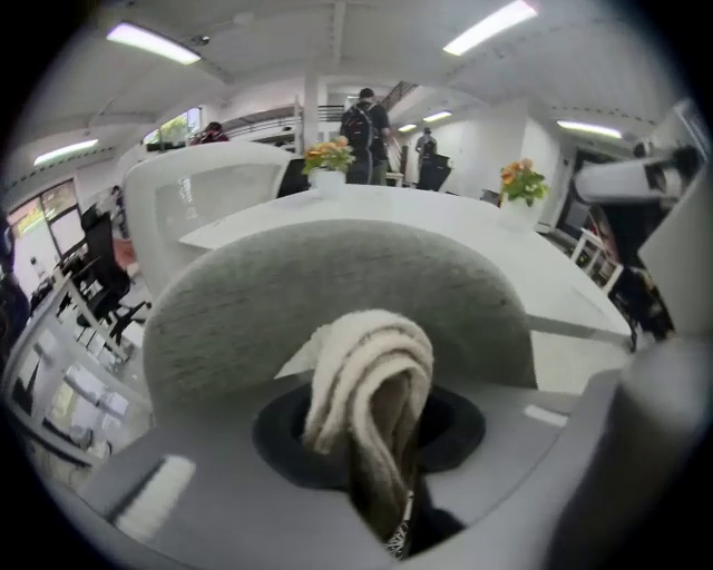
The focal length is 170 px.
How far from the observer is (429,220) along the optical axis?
0.26 metres

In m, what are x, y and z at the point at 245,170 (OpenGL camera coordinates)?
(-0.244, 0.239, -0.277)

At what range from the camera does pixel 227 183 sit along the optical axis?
0.836 ft

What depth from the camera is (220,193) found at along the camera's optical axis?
25.3cm

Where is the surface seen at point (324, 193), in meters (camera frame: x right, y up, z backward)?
(-0.086, 0.217, -0.372)

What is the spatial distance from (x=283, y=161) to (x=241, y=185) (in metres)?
0.15

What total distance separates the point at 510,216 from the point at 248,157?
522 millimetres

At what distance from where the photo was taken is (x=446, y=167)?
1.94 m

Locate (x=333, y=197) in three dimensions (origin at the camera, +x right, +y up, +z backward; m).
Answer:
(-0.065, 0.208, -0.379)

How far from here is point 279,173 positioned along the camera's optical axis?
410mm

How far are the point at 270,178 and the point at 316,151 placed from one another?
17.0 cm

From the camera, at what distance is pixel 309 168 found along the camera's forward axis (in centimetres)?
33.3

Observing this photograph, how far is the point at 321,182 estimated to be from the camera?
35.2 cm

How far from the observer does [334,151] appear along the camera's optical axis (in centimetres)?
31.2

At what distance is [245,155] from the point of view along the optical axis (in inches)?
9.19
